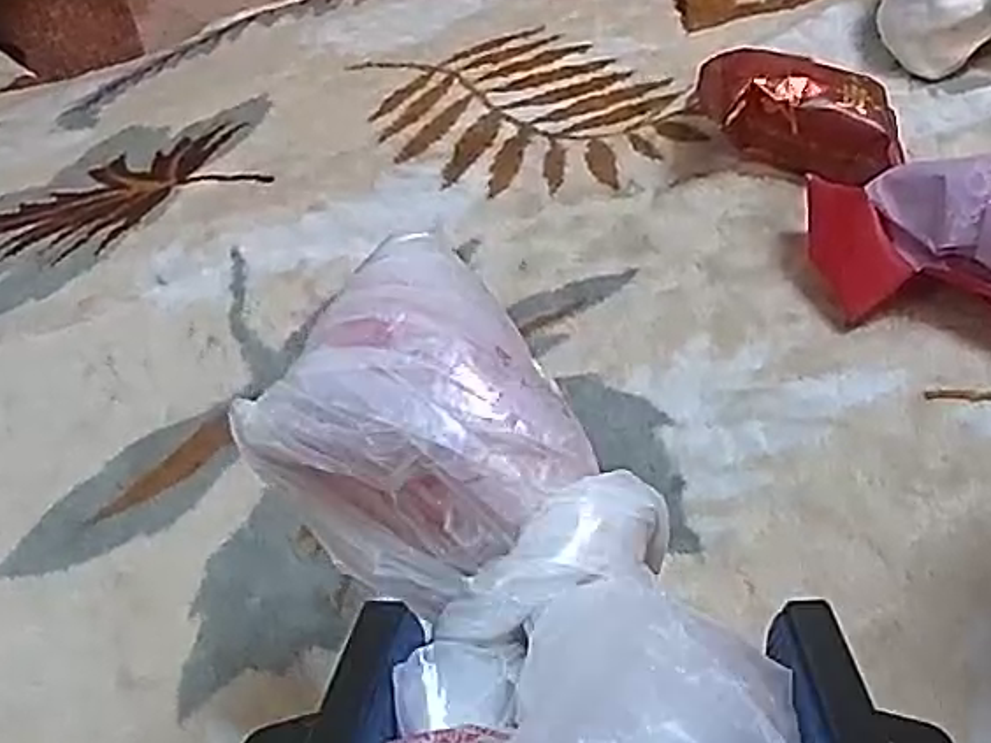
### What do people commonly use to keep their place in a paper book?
A bookmark

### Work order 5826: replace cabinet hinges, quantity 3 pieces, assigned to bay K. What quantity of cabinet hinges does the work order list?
3 pieces

### which one closer to camera, the knotted plastic bag at column 554, row 678 or the red wrapper at column 800, row 111? Format: JSON
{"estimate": "knotted plastic bag"}

### From this photo, how wide is the red wrapper at column 800, row 111 (cm)? Format: JSON
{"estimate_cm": 3.6}

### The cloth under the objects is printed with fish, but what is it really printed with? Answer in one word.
Leaves

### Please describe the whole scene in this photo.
A tied, translucent plastic bag with something pinkish inside lies on a beige cloth printed with leaves, and two dark gripper fingers reach in from the bottom edge. To the upper right are a shiny red wrapped item and something red and pale purple. Part of a pale, shiny object shows in the top right corner.

